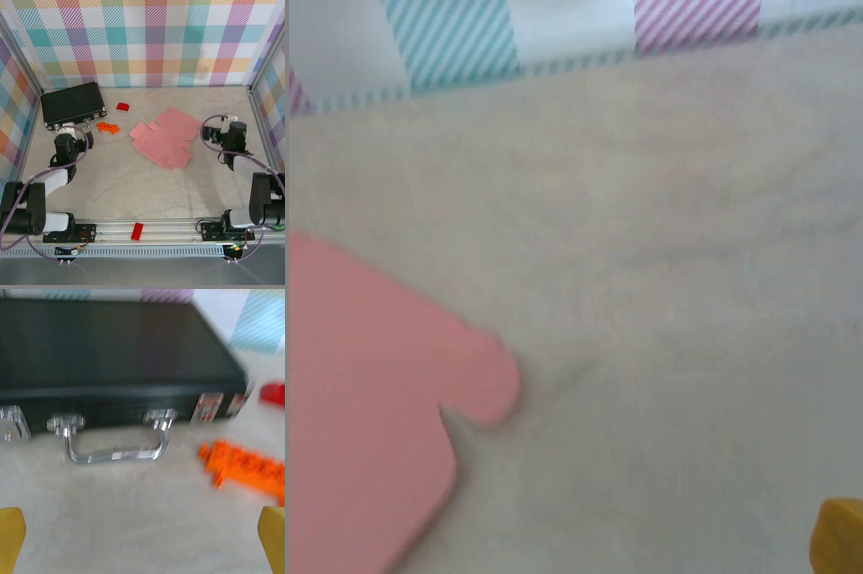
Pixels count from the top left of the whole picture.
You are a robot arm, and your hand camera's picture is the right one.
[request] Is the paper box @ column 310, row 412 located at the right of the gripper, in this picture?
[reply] no
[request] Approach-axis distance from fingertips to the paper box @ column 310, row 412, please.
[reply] Estimated 142 mm.
